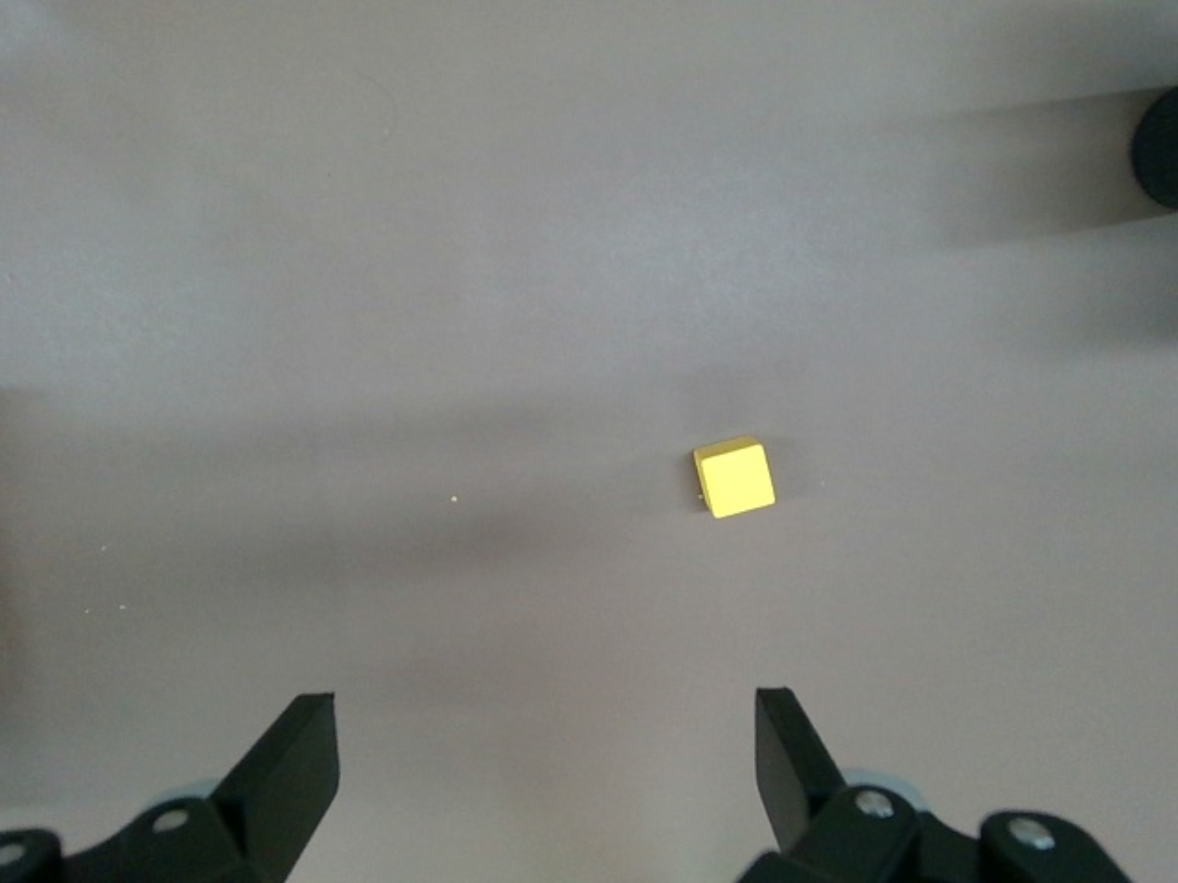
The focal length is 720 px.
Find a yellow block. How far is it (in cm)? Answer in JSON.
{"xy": [733, 468], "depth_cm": 55.3}
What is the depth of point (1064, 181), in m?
0.555
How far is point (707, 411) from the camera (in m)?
0.590
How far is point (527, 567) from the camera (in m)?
0.614
